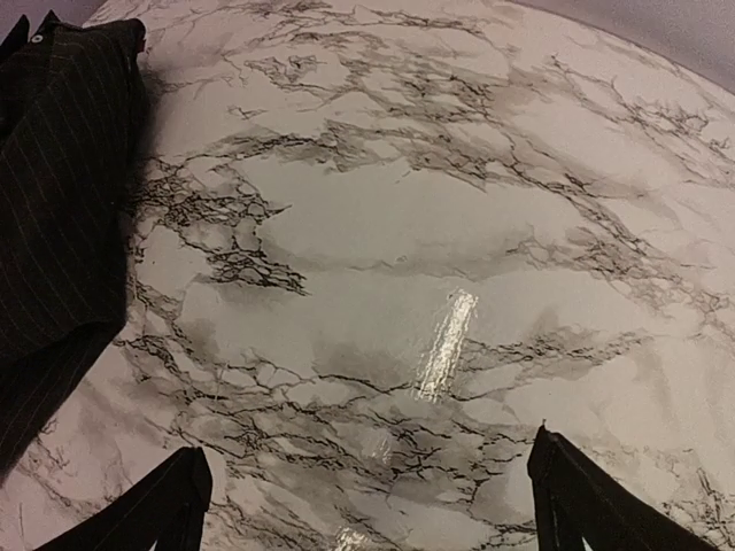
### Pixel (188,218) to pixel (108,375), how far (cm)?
11.8 centimetres

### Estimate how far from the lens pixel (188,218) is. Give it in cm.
24.8 centimetres

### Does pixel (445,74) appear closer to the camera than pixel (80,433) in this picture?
nope

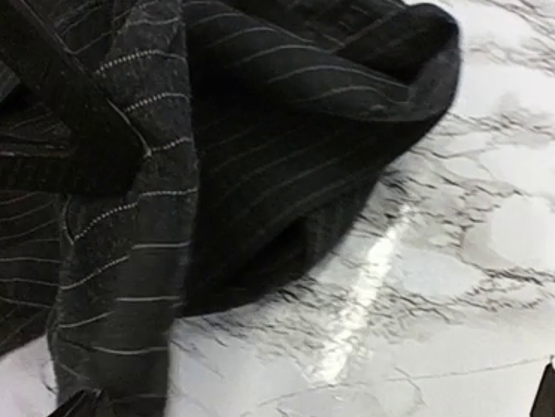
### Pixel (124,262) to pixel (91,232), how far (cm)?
1.4 centimetres

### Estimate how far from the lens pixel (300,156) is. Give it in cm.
22.7 centimetres

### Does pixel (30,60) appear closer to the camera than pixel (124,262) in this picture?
yep

